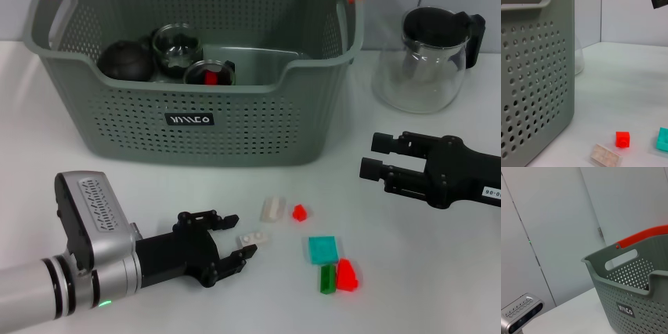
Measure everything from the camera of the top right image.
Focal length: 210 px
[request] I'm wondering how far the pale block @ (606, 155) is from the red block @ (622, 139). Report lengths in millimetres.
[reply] 34mm.
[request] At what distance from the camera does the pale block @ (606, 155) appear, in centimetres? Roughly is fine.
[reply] 22cm.
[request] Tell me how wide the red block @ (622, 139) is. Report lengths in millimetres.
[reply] 16mm.
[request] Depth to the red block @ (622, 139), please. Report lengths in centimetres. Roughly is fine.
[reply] 25cm.
